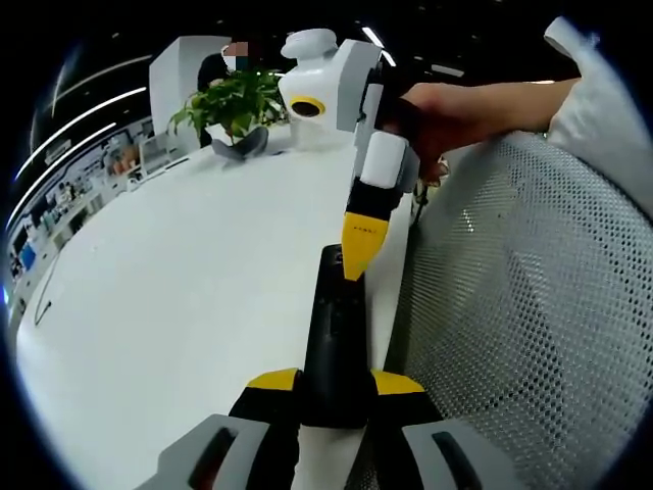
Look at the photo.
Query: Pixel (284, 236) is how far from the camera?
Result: About 238 mm
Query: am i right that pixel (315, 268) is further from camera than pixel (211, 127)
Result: No
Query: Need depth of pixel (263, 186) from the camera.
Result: About 356 mm
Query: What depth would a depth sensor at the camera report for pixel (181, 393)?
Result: About 103 mm
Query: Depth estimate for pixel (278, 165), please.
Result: About 450 mm
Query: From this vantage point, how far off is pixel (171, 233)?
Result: About 256 mm
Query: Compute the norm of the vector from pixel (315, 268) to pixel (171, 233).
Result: About 245 mm
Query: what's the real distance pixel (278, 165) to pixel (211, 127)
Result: About 325 mm
